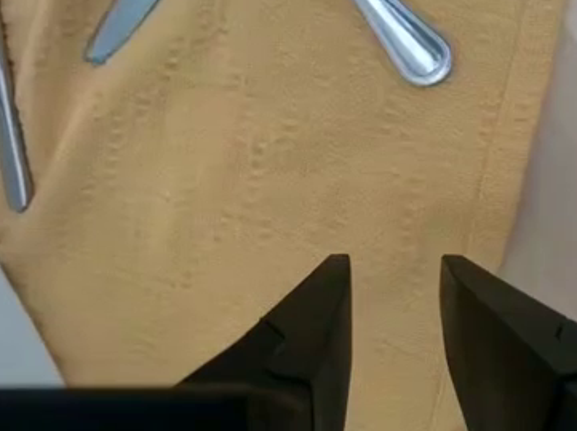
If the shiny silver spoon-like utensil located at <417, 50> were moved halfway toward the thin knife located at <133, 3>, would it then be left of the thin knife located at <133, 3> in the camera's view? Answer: no
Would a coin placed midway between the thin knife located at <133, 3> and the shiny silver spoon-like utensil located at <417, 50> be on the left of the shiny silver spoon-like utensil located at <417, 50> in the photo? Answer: yes
